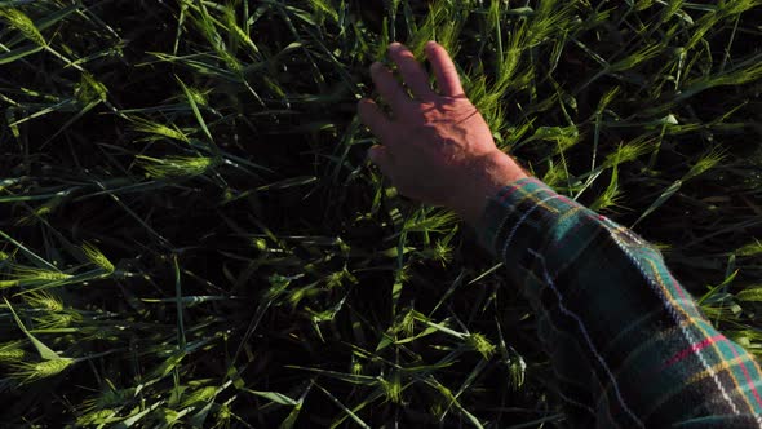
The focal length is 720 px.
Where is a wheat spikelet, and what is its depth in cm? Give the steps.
Position in the image: (41, 368)
Edge pixels: (12, 375), (72, 362)
Span in the image = √((72 - 12)² + (375 - 362)²) = 61 px
True span ≈ 7.6 cm
Distance = focal length · true span / span in the image = 720 · 7.6 / 61 = 89.7 cm
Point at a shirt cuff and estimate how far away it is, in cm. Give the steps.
Position in the image: (514, 212)
Edge pixels: (478, 240), (549, 188)
Span in the image = √((549 - 478)² + (240 - 188)²) = 88 px
True span ≈ 10.2 cm
Distance = focal length · true span / span in the image = 720 · 10.2 / 88 = 83.5 cm
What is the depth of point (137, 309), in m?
1.056
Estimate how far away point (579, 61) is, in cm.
111.2
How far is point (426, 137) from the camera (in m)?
0.904
